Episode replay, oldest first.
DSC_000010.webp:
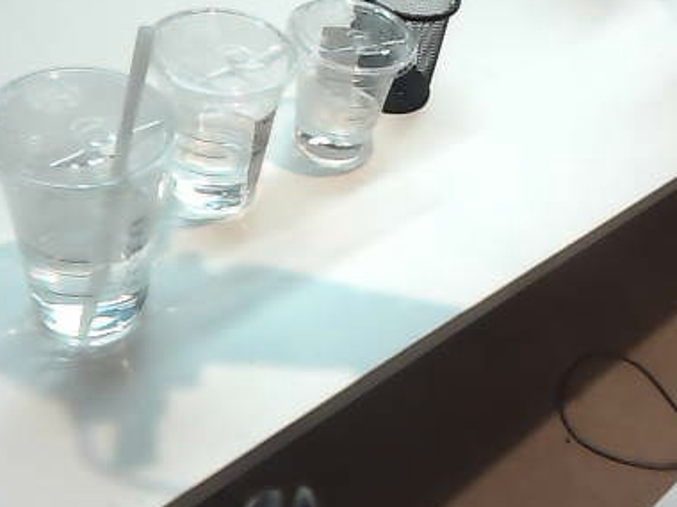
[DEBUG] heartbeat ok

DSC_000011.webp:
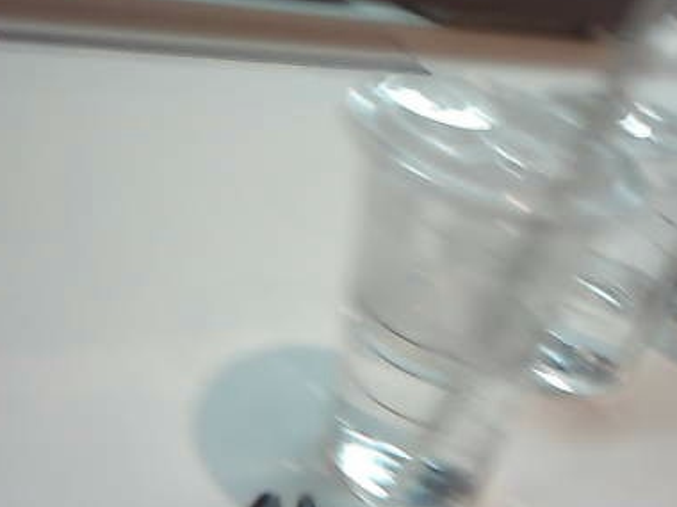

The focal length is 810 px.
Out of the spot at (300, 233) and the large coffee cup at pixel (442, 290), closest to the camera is the large coffee cup at pixel (442, 290).
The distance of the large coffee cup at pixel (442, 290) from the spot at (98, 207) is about 24.7cm.
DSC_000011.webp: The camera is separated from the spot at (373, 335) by 28.2cm.
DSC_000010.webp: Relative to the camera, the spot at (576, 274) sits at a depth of 169.1cm.
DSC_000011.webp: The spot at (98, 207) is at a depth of 44.4cm.
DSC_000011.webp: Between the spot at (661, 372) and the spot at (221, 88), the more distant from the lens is the spot at (221, 88).
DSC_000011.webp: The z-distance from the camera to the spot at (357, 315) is 28.5cm.
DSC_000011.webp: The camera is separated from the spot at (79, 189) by 45.3cm.
